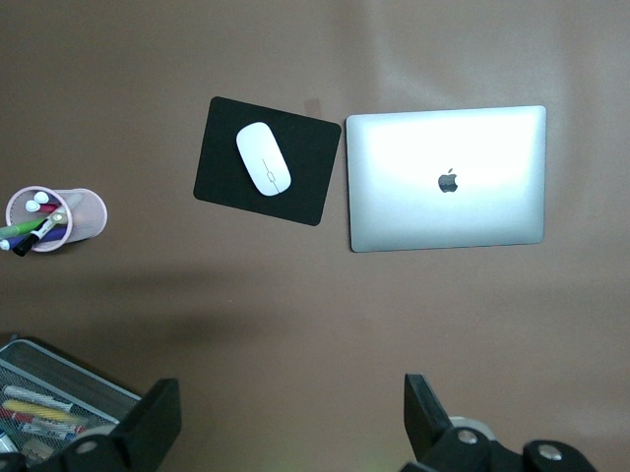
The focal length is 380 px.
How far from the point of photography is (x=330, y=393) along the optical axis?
64.4cm

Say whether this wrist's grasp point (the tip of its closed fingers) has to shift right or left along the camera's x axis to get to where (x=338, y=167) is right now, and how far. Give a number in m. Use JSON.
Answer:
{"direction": "right", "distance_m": 0.042}

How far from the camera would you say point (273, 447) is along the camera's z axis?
660mm

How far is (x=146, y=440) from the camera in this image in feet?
0.40

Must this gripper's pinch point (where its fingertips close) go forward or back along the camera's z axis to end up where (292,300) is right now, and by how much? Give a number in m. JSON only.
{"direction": "forward", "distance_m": 0.460}

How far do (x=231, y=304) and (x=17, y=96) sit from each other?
466 mm

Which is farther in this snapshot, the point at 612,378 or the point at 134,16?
the point at 612,378

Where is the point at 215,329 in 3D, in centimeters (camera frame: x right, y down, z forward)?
(-17.1, 15.0, 63.4)

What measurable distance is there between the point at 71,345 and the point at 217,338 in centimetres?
25.2

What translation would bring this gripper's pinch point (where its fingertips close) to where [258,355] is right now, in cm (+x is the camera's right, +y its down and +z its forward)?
(-9.0, 13.1, 47.4)

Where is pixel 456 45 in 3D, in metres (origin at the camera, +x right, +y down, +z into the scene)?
(0.207, -0.292, 0.568)

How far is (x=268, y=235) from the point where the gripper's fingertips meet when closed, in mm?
458

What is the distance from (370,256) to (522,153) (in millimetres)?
280

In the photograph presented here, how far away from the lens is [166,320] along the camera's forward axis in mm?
634

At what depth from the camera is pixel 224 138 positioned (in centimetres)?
59.1

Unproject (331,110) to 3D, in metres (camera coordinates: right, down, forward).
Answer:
(0.020, -0.199, 0.584)

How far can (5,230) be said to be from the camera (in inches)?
19.65

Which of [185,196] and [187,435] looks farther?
[187,435]

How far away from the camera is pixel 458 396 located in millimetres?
639

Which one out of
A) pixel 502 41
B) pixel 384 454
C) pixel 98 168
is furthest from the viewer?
pixel 384 454

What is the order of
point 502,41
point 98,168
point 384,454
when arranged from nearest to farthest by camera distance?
point 502,41, point 98,168, point 384,454

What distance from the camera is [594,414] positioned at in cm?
63.7

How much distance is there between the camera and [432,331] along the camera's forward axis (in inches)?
24.66

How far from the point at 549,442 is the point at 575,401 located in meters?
0.69

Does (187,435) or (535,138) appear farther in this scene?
(187,435)

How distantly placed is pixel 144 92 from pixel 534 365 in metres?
0.77

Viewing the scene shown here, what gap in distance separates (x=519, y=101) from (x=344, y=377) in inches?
20.37
